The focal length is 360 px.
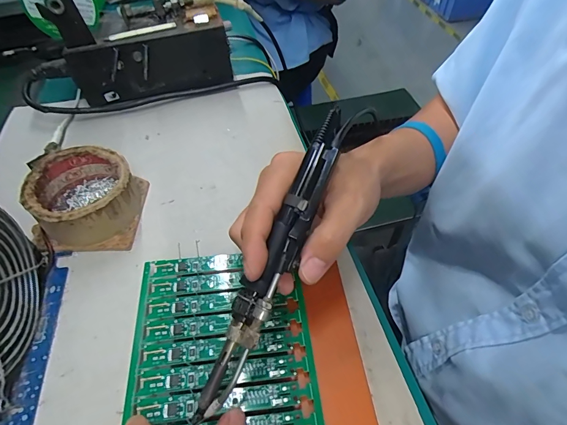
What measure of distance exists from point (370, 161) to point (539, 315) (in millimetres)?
155

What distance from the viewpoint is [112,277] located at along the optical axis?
11.62 inches

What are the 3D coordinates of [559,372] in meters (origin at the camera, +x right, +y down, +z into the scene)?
(0.154, 0.089, 0.199)

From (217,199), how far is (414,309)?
23.0 cm

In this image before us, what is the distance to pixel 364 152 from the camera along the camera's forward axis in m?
0.287

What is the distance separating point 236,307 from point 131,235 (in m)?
0.147

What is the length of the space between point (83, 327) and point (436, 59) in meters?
2.768

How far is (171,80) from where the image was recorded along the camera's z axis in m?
0.428

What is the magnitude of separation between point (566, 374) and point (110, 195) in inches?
12.84

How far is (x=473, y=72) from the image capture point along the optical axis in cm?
32.2

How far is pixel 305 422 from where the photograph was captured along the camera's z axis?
8.65 inches

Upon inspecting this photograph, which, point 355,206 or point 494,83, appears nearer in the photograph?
point 355,206

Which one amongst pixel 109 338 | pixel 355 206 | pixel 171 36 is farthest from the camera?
pixel 171 36

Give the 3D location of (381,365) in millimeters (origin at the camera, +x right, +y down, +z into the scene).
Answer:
(68, 106, 249)

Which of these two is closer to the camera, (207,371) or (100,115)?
(207,371)

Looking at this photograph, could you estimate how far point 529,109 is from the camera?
9.46 inches

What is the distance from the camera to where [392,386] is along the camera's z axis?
0.790 feet

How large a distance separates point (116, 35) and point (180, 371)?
14.13 inches

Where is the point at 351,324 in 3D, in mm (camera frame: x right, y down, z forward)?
(51, 84, 268)

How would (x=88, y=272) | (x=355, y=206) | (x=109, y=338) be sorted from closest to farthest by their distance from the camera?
(x=355, y=206), (x=109, y=338), (x=88, y=272)

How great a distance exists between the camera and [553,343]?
0.735ft

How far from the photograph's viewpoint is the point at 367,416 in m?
0.231

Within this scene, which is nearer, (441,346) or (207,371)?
(207,371)
